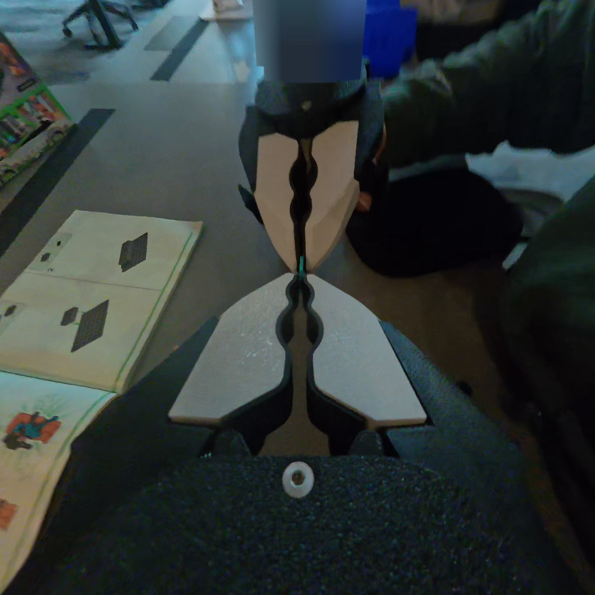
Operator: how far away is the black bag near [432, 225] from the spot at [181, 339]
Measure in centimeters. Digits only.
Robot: 27.8
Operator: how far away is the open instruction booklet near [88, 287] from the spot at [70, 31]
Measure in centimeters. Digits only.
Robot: 385.1
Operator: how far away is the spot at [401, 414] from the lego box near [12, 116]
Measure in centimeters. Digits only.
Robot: 59.6
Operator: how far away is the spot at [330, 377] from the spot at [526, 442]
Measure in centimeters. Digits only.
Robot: 22.2
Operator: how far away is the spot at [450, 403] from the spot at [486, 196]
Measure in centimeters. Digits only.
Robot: 31.8
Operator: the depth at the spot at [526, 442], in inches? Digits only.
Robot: 7.7
